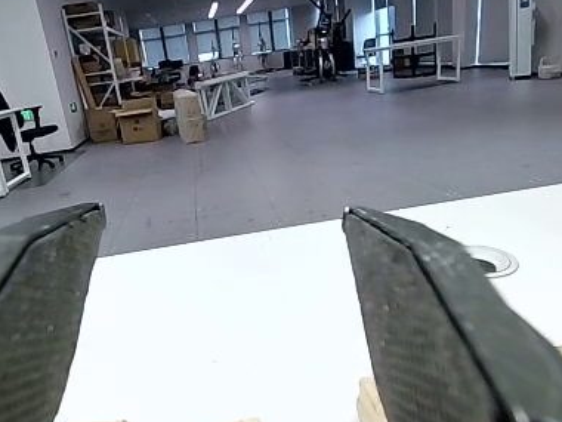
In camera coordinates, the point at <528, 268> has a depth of 38.1 centimeters.
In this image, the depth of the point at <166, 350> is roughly 31.7 centimeters.
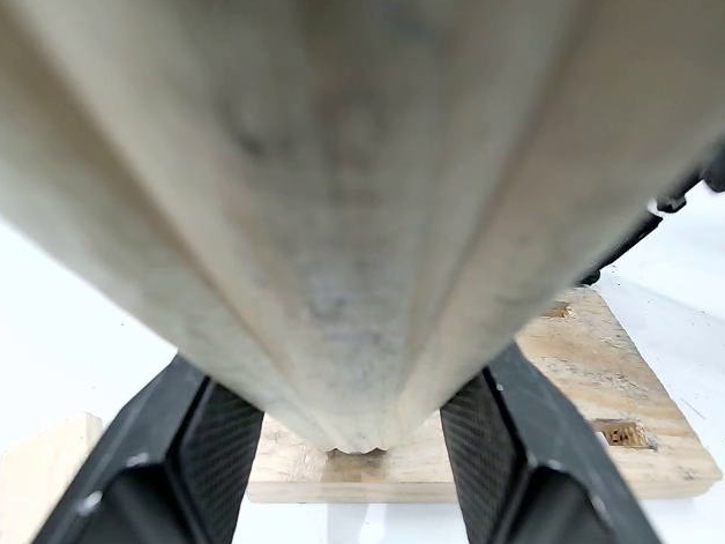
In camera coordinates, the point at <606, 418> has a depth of 13.6 centimeters.
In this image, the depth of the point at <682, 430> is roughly 13.1 centimeters.
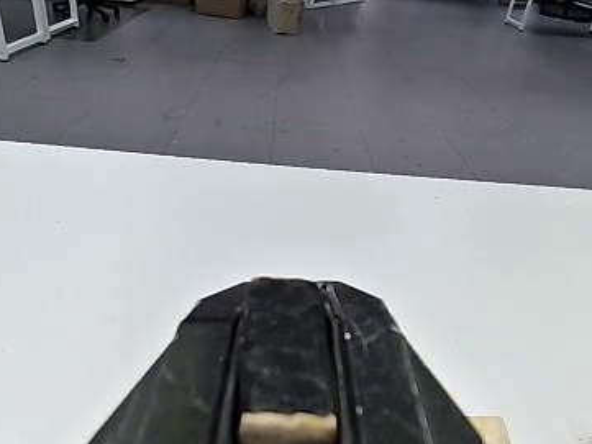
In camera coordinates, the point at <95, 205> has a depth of 32.0 centimeters.
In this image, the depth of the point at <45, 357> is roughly 21.4 centimeters.
